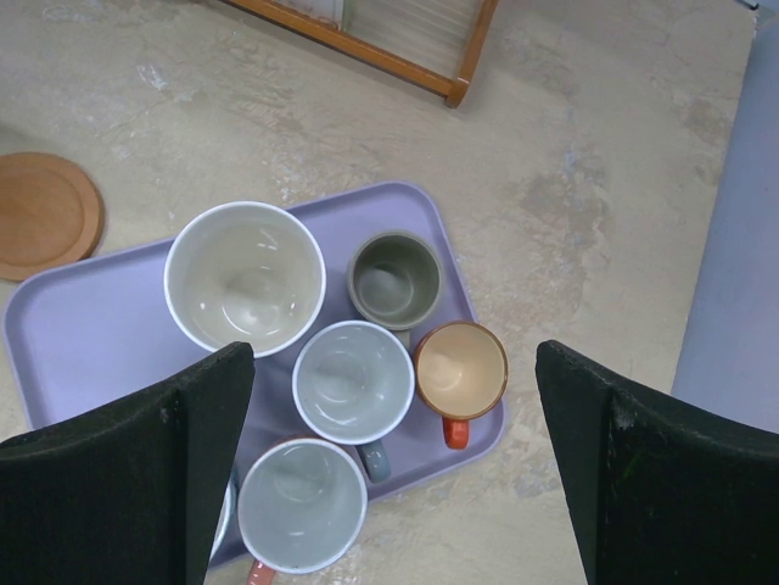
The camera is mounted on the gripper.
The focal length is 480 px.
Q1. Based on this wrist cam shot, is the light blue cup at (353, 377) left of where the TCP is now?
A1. yep

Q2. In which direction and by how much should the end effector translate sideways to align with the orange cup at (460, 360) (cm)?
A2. 4.8 cm to the right

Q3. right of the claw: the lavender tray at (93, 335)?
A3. nope

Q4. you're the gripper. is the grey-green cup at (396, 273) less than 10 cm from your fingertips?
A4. nope

